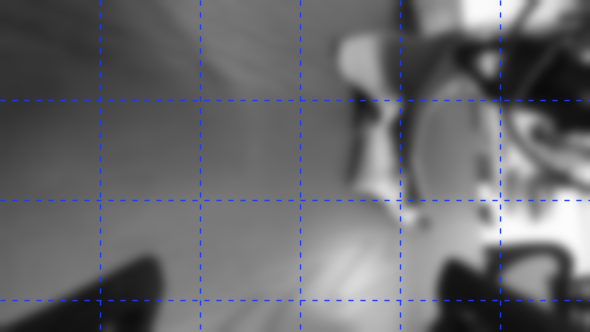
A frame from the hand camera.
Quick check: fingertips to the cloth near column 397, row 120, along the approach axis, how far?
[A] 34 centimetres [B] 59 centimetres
A
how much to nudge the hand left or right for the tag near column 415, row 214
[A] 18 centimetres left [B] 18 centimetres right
B
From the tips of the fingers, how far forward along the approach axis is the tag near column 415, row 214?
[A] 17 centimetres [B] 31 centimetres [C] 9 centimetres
B
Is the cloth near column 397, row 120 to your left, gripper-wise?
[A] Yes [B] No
B
